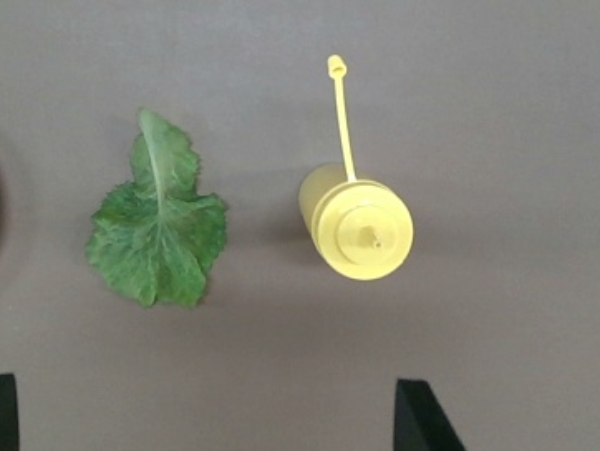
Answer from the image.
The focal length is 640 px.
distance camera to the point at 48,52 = 53.2 cm
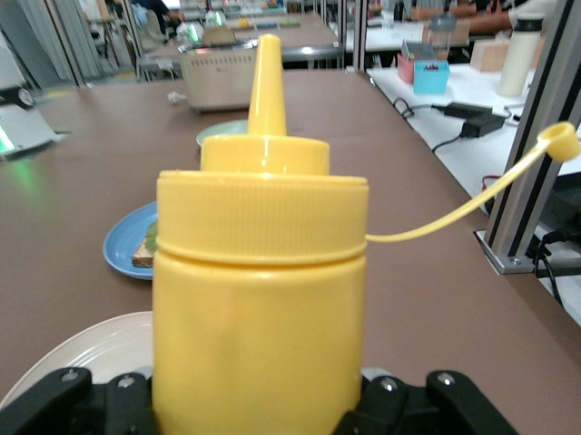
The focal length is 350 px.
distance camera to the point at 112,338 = 37.1 cm
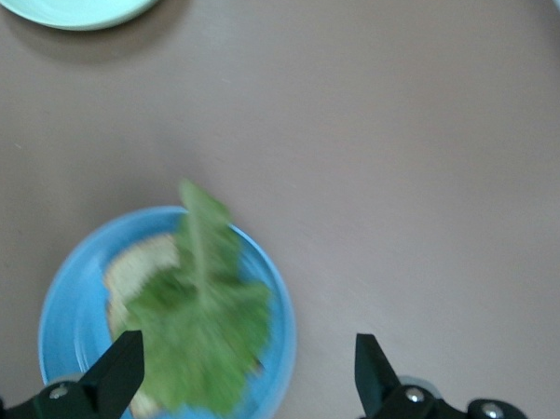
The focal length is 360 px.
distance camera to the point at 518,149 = 34.2 cm
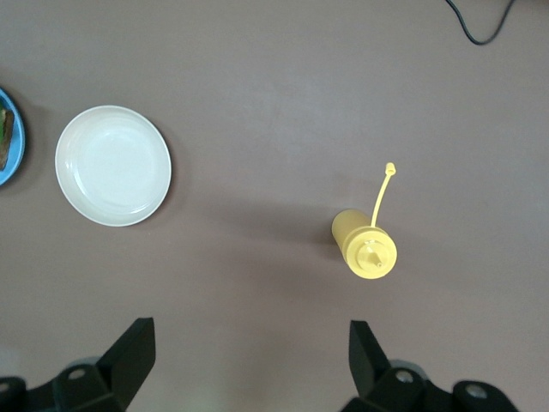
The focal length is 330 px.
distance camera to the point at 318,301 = 58.8 cm
